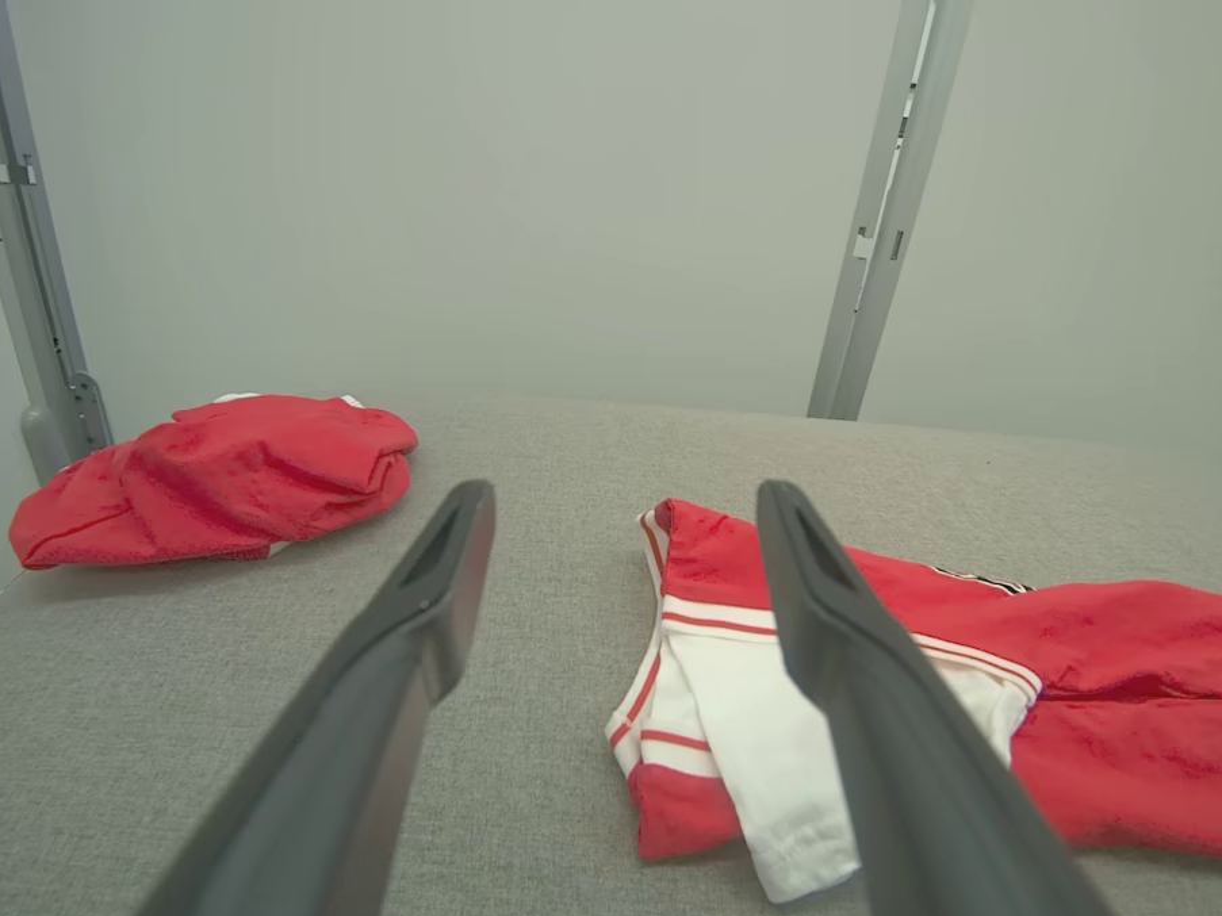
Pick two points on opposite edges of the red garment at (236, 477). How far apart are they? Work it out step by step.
Actual size ~ 18.6 cm
Edges: (41, 488), (408, 468)
Size in the image = sqrt((408 - 41)**2 + (488 - 468)**2) = 368 px
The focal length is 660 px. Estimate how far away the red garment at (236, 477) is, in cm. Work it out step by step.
Depth = focal length * actual size / size in the image = 660 * 18.6 / 368 = 33.4 cm
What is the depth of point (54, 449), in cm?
75.6
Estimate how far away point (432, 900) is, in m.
0.211
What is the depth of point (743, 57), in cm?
71.4
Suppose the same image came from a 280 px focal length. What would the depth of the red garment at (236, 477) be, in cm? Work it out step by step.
Depth = focal length * actual size / size in the image = 280 * 18.6 / 368 = 14.2 cm
